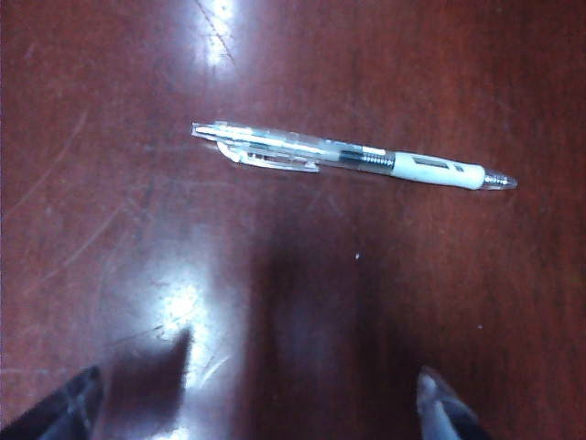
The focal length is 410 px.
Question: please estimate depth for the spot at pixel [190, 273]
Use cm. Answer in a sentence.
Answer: The spot at pixel [190, 273] has a depth from the camera of 17.1 centimetres.

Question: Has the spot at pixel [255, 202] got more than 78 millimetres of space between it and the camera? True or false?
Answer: True

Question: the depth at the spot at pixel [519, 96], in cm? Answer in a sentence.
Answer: From the viewpoint of this photo, the spot at pixel [519, 96] is 20.0 centimetres away.

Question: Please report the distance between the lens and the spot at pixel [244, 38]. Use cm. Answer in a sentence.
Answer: The spot at pixel [244, 38] sits 19.1 centimetres from the camera.

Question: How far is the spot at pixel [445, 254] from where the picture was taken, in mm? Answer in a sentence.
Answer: From the viewpoint of this photo, the spot at pixel [445, 254] is 184 millimetres away.

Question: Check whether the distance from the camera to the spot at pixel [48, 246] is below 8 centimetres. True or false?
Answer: False

